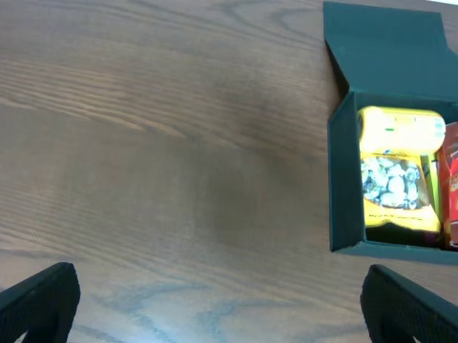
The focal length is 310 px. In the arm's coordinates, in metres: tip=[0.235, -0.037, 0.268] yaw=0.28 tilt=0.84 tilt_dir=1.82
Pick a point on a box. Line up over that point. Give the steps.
Box: at (399, 68)
Where the gripper would land: (205, 292)
Error right in the picture ≈ 0.256 m
Error up in the picture ≈ 0.290 m
Picture right, in the arm's axes = (cos(yaw), sin(yaw)) = (cos(0.28), sin(0.28)) = (0.961, 0.276)
Picture up, in the arm's axes = (-sin(yaw), cos(yaw)) = (-0.276, 0.961)
Move = error right × picture right + error up × picture up = 0.256 × (0.961, 0.276) + 0.290 × (-0.276, 0.961) = (0.166, 0.349) m
Target = tip + move = (0.235, -0.037) + (0.166, 0.349) = (0.401, 0.312) m
Distance to move = √(0.166² + 0.349²) = 0.386 m
Lined up before the move (within 0.02 m)? 0.386 ≥ 0.02, so no
